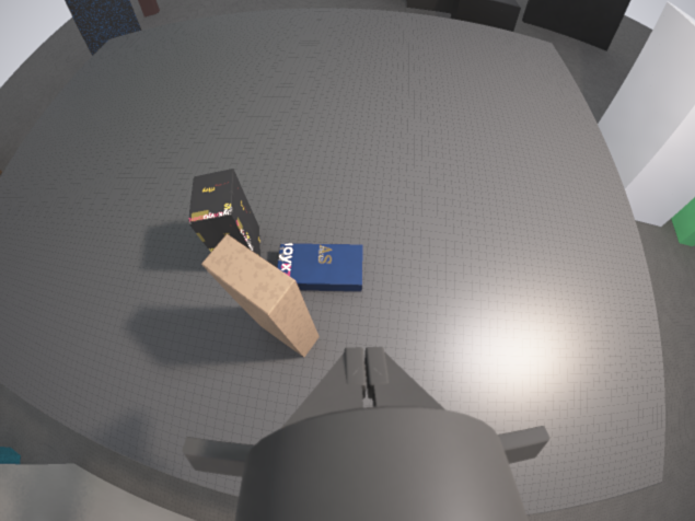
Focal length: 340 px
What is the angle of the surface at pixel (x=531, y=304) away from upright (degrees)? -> Roughly 90 degrees
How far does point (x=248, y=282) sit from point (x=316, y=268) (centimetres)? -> Roughly 15.8 cm
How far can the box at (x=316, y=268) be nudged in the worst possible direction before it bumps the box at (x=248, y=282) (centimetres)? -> Roughly 1.9 cm
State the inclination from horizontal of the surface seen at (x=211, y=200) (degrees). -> Roughly 0 degrees
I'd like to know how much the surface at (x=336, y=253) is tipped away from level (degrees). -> Roughly 0 degrees
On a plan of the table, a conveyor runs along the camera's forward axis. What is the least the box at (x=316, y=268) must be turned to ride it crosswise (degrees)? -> Roughly 2 degrees
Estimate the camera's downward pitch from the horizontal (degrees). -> Roughly 65 degrees
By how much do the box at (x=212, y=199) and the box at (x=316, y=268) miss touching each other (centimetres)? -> Roughly 2.5 cm
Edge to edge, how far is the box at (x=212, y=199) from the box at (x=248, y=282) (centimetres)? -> Roughly 5.1 cm
